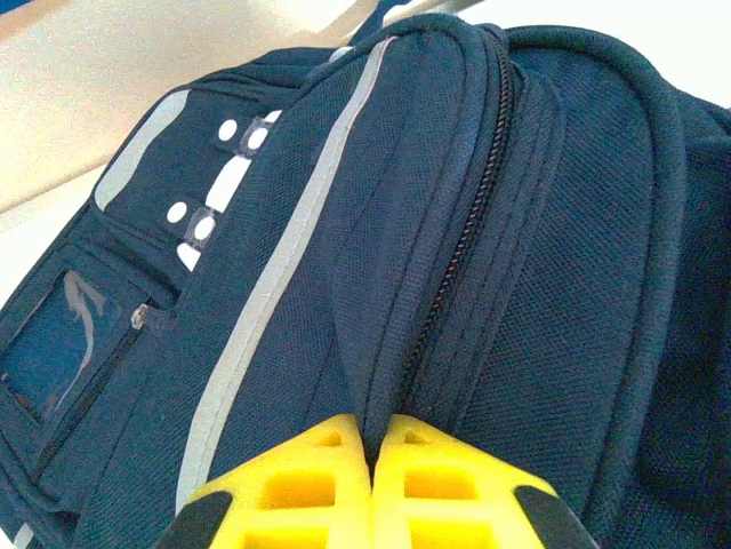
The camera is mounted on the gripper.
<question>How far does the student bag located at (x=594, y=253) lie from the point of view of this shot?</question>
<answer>about 3.9 inches</answer>
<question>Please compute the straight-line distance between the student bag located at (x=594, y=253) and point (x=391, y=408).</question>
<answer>about 2.2 inches</answer>
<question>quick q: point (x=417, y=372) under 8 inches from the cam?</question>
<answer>yes</answer>
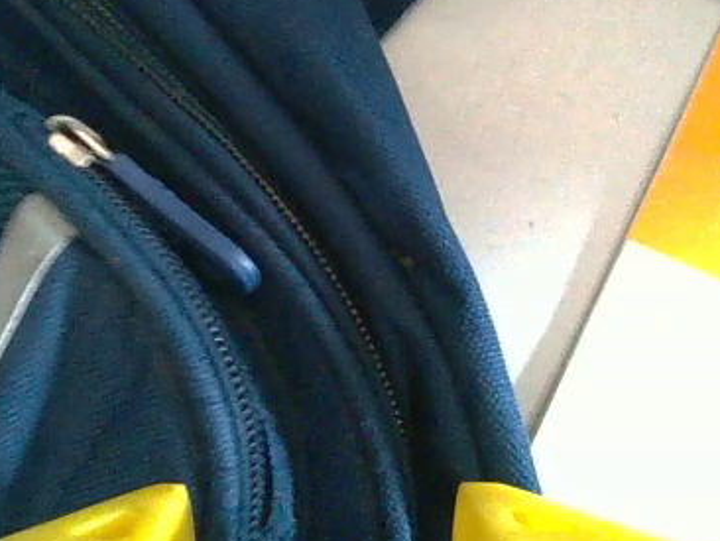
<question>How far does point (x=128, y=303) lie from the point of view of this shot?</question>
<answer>about 4.4 inches</answer>
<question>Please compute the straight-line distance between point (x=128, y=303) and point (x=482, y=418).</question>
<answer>about 2.4 inches</answer>
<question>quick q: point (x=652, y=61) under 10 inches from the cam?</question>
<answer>yes</answer>
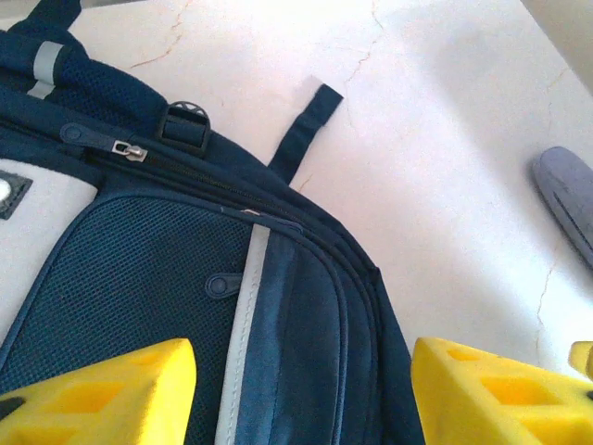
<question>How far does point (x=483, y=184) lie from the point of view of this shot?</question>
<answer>about 14.2 inches</answer>
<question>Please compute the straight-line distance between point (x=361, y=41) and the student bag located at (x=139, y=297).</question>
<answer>about 13.3 inches</answer>
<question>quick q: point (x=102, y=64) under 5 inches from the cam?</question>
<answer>no</answer>
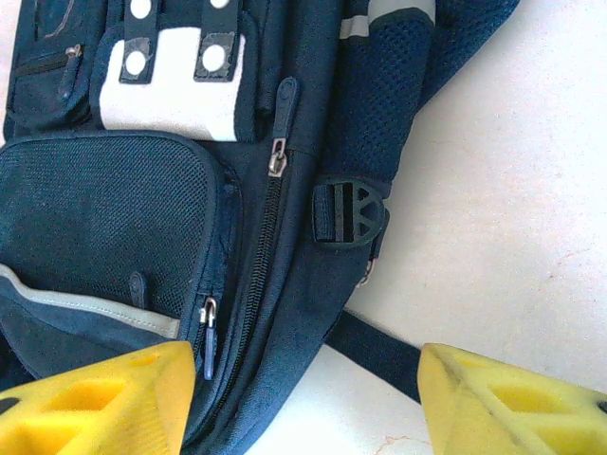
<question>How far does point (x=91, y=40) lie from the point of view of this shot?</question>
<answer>about 9.4 inches</answer>
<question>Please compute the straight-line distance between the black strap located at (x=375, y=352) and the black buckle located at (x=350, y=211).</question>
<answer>about 3.4 inches</answer>
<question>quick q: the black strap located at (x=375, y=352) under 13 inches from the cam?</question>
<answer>yes</answer>
